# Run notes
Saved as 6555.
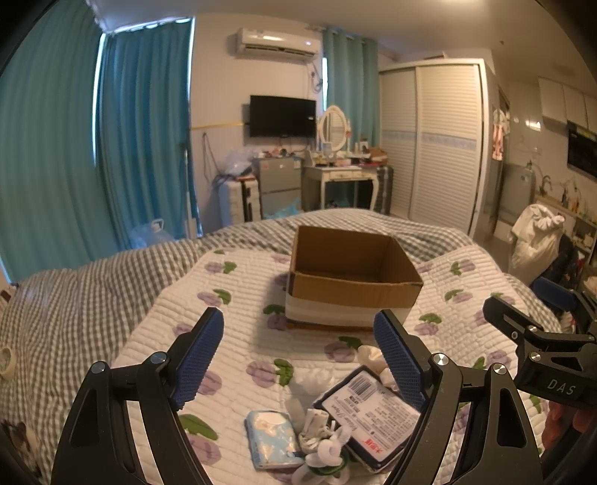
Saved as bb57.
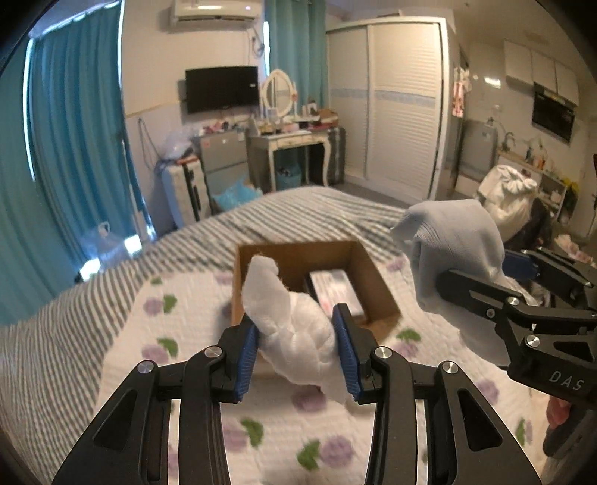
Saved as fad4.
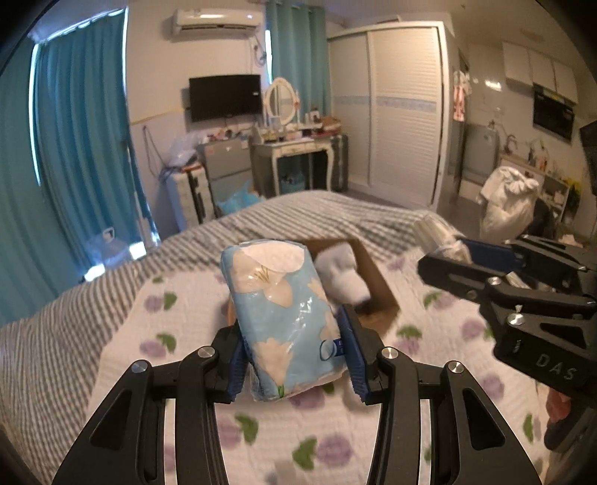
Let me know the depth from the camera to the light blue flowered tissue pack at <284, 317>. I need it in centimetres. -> 9.1 centimeters
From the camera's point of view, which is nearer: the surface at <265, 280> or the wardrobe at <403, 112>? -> the surface at <265, 280>
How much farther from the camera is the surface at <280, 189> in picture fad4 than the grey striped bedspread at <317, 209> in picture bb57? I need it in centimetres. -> 152.7 centimeters
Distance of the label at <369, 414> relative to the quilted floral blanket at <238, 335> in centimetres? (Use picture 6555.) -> 23.6 centimeters
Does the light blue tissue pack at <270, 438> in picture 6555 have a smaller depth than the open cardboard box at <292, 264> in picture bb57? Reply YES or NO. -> YES
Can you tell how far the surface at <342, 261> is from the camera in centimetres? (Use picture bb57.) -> 43.0 centimeters
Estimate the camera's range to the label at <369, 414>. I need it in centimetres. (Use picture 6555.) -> 18.8 centimeters
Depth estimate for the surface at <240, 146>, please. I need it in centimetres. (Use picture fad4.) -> 175.2 centimeters
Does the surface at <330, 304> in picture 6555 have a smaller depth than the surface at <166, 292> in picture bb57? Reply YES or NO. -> YES
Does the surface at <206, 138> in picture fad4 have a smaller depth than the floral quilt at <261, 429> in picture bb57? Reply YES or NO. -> NO
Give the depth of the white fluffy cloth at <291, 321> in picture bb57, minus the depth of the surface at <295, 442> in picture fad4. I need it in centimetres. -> -11.3 centimeters
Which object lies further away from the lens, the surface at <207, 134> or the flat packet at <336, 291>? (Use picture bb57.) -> the surface at <207, 134>
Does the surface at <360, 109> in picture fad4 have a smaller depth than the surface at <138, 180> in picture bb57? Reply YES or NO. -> NO
